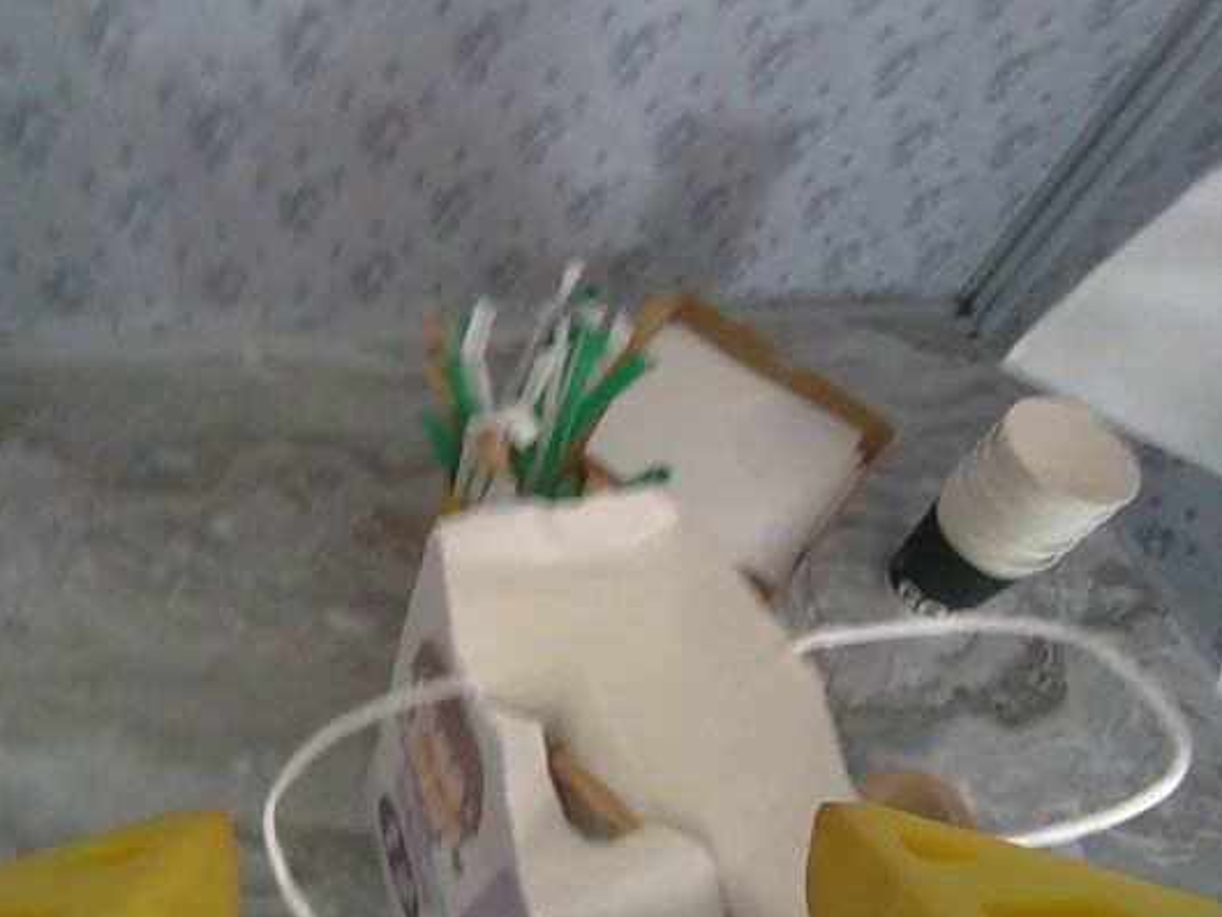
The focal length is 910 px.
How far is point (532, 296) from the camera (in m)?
0.81
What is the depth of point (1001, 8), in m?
0.70
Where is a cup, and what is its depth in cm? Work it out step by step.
Pixel: (1047, 474)
Opposite edges: (960, 466), (1054, 561)
Apparent size = √((1054 - 960)² + (561 - 466)²) = 134 px
Real size ≈ 8.4 cm
Distance = focal length · real size / apparent size = 910 · 8.4 / 134 = 57.0 cm
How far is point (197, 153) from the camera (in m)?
0.62
